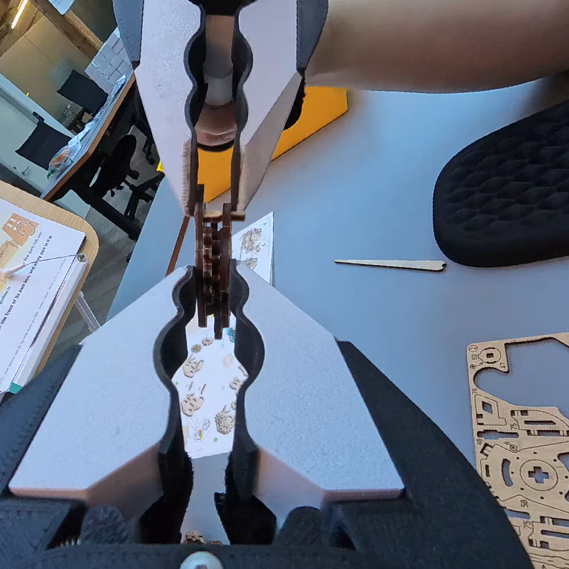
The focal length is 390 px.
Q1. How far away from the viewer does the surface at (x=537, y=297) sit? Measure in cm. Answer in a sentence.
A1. The depth of the surface at (x=537, y=297) is 28 centimeters.

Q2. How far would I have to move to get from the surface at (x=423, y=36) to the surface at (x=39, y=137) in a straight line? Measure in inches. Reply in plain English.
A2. Straight-line distance, the surface at (x=423, y=36) to the surface at (x=39, y=137): 130 inches.

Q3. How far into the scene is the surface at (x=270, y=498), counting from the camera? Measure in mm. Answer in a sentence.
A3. The surface at (x=270, y=498) has a depth from the camera of 70 millimeters.

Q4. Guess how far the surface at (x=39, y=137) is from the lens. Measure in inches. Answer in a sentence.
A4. From where the picture was taken, the surface at (x=39, y=137) is about 109 inches away.

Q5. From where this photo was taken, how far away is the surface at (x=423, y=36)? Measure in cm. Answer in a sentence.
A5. From the lens, the surface at (x=423, y=36) is about 30 centimeters away.

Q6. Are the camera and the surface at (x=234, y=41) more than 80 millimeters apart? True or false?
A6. true

